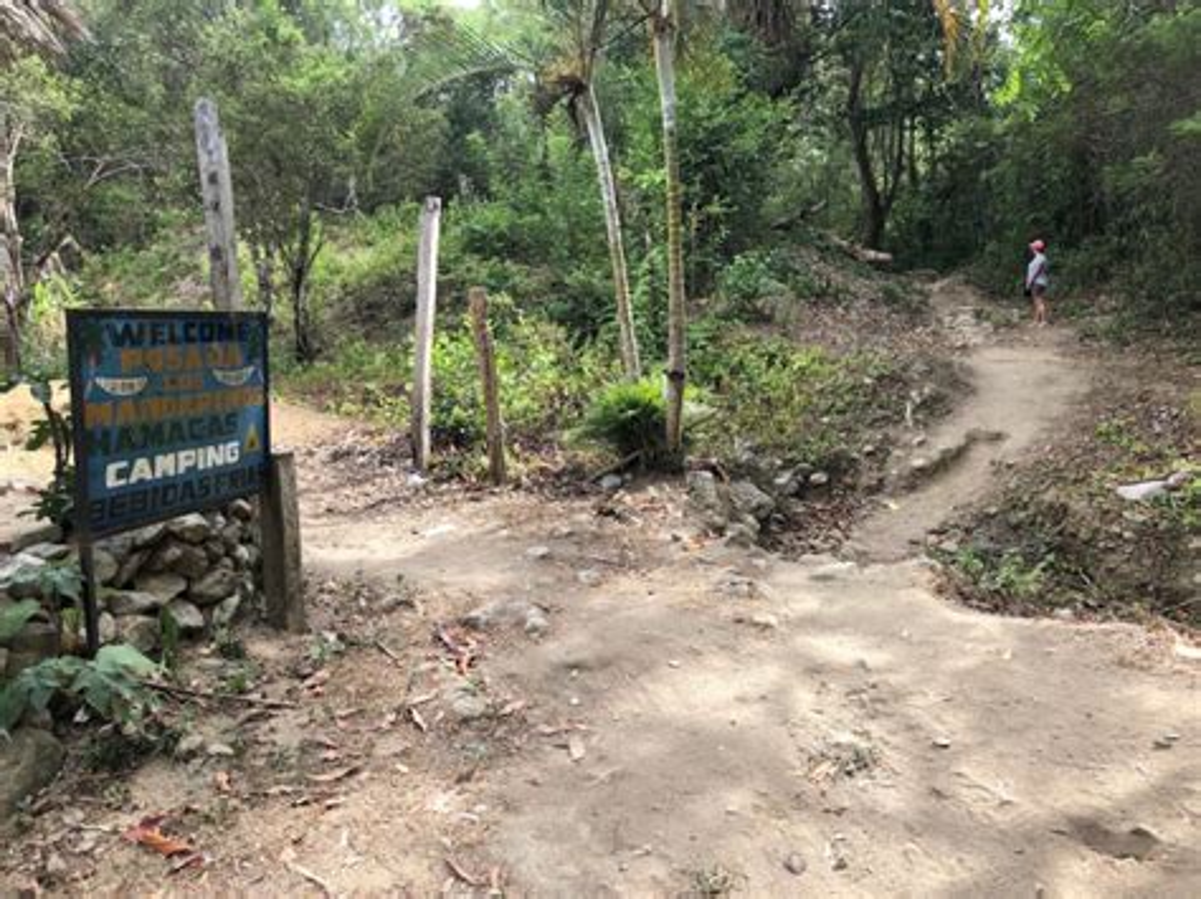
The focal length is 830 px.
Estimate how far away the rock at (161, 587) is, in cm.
384.6
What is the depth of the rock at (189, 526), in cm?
398.2
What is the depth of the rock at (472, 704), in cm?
379.9
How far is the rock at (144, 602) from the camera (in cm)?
365.2
